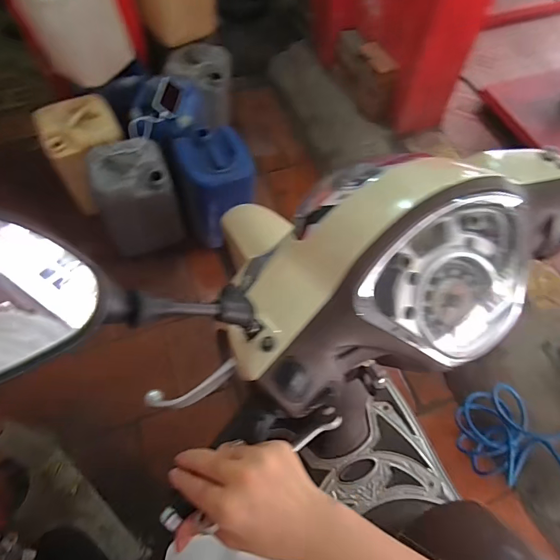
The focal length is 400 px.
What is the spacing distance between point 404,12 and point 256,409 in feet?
6.04

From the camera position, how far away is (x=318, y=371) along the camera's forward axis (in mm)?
351

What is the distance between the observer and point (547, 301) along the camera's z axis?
59.19 inches

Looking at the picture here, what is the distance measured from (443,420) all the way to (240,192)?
1.04 meters

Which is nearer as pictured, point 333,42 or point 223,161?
point 223,161

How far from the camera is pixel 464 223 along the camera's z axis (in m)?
0.38

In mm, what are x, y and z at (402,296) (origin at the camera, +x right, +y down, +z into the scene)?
(114, 15, 374)

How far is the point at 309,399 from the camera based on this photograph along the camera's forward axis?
13.80 inches

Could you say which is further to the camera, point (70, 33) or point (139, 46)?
point (139, 46)

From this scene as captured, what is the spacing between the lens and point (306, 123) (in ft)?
6.51

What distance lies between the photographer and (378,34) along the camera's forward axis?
1.81 m

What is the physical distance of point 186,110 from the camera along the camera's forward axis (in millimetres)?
1528

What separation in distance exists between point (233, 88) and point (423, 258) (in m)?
2.02

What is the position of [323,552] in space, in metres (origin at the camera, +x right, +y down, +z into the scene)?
(0.033, 0.207, 0.305)

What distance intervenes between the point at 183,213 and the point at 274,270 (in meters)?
1.12

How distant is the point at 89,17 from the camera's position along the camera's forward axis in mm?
1336

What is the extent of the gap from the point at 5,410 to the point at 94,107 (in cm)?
105.7

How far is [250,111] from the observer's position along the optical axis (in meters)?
2.04

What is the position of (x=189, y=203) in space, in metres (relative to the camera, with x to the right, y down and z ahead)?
(-0.323, -0.273, 1.429)

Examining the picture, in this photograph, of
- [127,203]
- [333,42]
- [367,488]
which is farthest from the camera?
[333,42]

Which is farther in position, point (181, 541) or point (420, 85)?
point (420, 85)

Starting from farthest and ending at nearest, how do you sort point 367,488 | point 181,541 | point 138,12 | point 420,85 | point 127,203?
point 420,85, point 138,12, point 127,203, point 367,488, point 181,541

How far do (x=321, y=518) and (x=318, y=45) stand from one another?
7.404 ft
